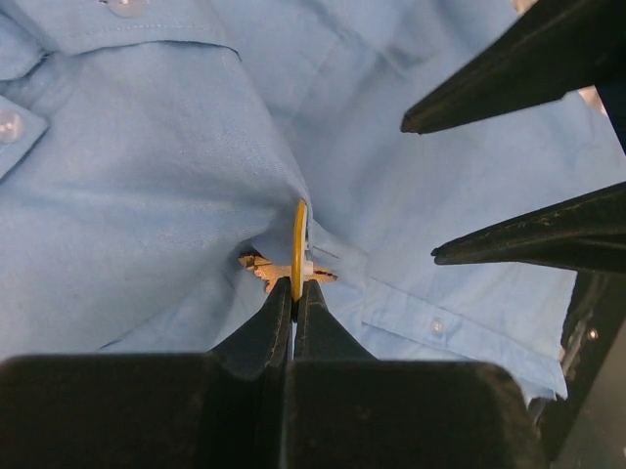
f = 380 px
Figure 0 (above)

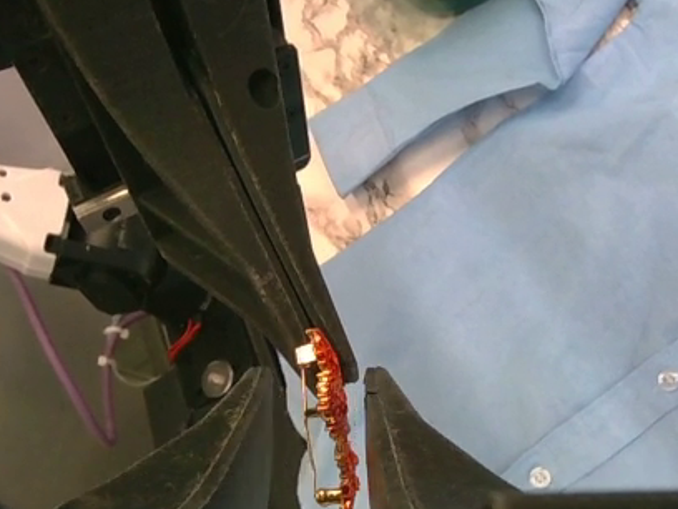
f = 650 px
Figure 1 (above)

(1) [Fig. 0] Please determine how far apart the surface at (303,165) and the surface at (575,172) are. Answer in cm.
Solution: ~25.5 cm
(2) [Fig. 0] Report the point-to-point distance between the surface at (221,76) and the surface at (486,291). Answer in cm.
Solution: ~24.8 cm
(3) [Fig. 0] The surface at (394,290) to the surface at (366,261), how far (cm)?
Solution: ~3.4 cm
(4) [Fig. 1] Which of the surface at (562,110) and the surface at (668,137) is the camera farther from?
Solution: the surface at (562,110)
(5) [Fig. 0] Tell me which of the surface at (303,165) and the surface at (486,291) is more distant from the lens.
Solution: the surface at (486,291)
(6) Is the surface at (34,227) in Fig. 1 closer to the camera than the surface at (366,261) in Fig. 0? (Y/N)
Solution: N
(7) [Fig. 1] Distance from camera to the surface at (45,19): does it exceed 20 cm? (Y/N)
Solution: N
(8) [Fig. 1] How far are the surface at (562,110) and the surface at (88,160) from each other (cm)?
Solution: ~33.9 cm
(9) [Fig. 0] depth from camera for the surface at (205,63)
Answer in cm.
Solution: ~16.3 cm
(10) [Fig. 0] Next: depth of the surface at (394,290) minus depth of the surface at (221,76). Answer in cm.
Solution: ~10.0 cm
